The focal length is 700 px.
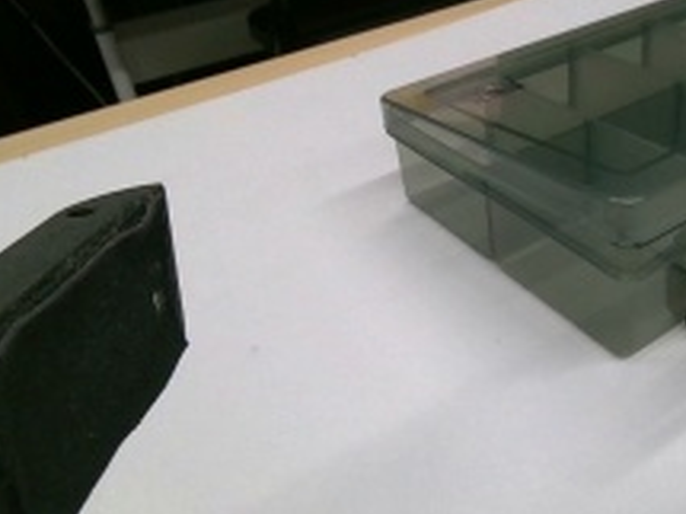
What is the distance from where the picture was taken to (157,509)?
194 mm

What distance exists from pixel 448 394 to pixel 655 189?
0.273 ft

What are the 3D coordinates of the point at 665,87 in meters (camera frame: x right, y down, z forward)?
(0.124, -0.065, 0.249)

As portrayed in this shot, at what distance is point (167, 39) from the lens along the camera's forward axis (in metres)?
1.666

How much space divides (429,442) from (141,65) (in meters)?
1.650

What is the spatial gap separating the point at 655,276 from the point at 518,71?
13.7cm

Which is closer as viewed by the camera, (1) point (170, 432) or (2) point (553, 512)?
(2) point (553, 512)

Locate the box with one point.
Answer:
(681, 129)

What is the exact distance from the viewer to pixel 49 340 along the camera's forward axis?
0.070 metres

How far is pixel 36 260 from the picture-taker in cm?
7.6

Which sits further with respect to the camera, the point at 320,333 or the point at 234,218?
the point at 234,218

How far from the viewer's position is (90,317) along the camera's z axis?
0.251ft

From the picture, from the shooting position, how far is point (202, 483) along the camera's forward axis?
197mm

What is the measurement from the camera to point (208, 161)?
35.9 centimetres

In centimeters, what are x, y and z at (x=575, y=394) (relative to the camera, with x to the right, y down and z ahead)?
(6.6, 3.9, 19.3)

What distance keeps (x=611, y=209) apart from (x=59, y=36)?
5.983ft

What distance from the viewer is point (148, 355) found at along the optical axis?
0.087 m

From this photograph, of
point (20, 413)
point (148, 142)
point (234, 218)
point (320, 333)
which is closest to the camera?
point (20, 413)
